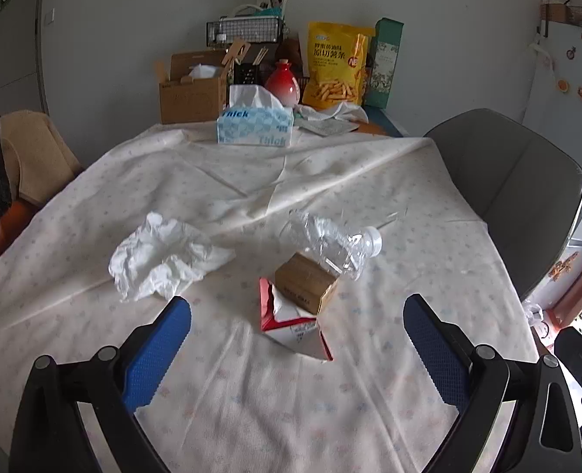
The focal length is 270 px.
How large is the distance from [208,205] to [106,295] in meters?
0.17

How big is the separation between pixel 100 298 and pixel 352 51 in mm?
847

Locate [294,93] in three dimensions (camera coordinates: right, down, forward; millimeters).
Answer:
(8, -388, 651)

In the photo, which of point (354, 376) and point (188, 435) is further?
point (354, 376)

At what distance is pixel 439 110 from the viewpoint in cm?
91.1

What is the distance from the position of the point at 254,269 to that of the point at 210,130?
0.37 metres

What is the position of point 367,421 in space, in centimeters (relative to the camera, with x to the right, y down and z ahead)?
(5.3, 13.3, 15.1)

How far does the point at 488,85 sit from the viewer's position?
779mm

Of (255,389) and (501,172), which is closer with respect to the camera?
(255,389)

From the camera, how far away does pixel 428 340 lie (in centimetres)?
8.5

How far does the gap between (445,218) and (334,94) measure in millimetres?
575

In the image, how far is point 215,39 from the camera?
0.70 m

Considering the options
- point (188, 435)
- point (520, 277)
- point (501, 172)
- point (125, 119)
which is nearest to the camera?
point (188, 435)

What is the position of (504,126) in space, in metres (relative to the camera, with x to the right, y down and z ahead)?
(0.537, -0.269, 0.465)

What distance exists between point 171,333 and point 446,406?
0.20m

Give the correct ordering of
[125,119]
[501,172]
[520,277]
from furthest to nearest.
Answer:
[125,119]
[501,172]
[520,277]

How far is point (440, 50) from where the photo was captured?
0.75m

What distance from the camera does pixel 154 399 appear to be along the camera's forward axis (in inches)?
5.88

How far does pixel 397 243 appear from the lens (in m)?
0.30

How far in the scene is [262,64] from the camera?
2.540 ft

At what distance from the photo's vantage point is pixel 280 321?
207 mm

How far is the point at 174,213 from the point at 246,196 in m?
0.10

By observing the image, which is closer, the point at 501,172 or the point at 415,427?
the point at 415,427
